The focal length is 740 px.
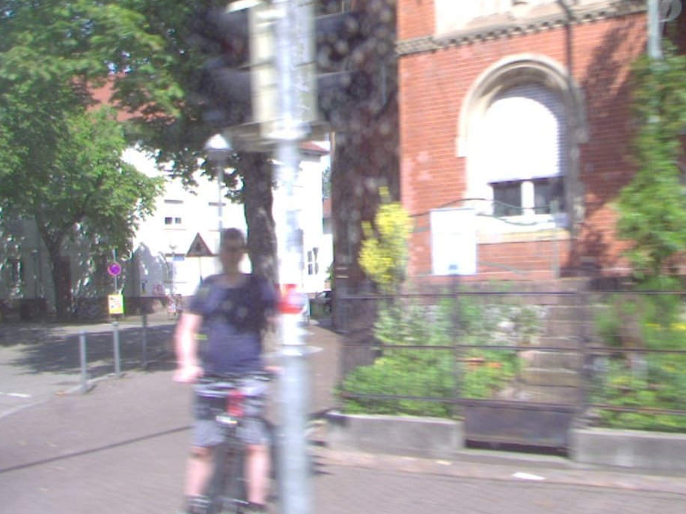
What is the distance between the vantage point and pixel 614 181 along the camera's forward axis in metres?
10.7

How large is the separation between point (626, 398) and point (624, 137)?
5.93m

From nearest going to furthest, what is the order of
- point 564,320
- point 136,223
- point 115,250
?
point 564,320, point 136,223, point 115,250

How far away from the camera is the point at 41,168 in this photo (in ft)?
105

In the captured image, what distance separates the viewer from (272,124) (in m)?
3.84

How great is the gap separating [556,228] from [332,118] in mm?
6408

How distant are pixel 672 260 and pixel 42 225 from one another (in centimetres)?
3890

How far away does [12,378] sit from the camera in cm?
1384

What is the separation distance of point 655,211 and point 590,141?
306 centimetres

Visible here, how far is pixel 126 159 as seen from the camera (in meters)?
45.0

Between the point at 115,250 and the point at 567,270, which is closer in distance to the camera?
the point at 567,270

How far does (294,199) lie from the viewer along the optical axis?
49969 mm

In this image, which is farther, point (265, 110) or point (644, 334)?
point (644, 334)

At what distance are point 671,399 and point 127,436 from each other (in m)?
5.28

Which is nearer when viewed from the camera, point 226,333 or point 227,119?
point 227,119

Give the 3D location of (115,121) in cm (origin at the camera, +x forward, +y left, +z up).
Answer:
(1069, 306, 177)

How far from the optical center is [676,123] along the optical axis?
8543mm

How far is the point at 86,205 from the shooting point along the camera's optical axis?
38997 millimetres

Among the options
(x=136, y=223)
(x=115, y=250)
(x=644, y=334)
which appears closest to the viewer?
(x=644, y=334)

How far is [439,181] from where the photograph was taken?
12.3 meters

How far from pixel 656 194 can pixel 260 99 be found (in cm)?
623

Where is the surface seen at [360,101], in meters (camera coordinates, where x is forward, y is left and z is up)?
(3.60, -0.09, 0.71)

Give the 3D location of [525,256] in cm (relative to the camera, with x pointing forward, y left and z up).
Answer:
(1144, -290, 1)
